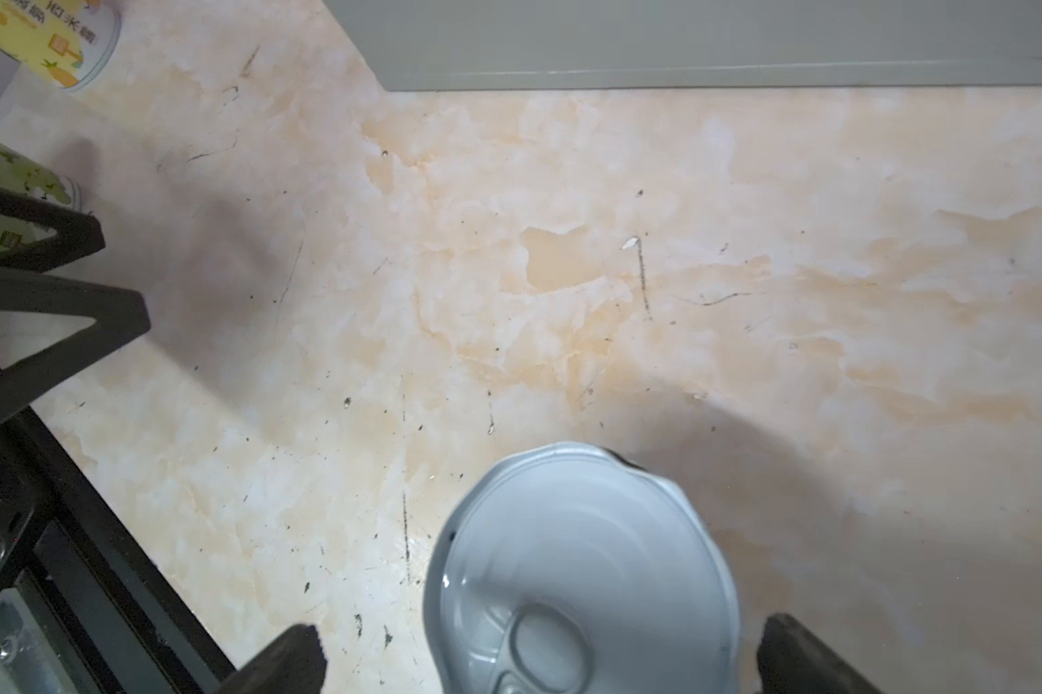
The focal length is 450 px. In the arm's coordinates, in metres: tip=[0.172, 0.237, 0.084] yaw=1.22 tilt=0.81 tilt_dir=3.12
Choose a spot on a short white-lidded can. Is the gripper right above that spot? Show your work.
Short white-lidded can: pixel (583, 595)
Spot straight below the gripper: (552, 628)
Gap right in the image: about 0.008 m
Gap up in the image: about 0.007 m
Image right, in the arm's axes = (cos(yaw), sin(yaw)) = (cos(1.22), sin(1.22)) = (0.344, 0.939)
Image up, in the arm's axes = (-sin(yaw), cos(yaw)) = (-0.939, 0.344)
Move = gap right * image right + gap up * image up = 0.008 * (0.344, 0.939) + 0.007 * (-0.939, 0.344) = (-0.004, 0.010) m
New position = tip + move = (0.172, 0.237) + (-0.004, 0.010) = (0.168, 0.247) m
Distance to move = sqrt((-0.004)^2 + 0.010^2) = 0.011 m
Lined up (within 0.02 m)? 0.011 < 0.02, so yes
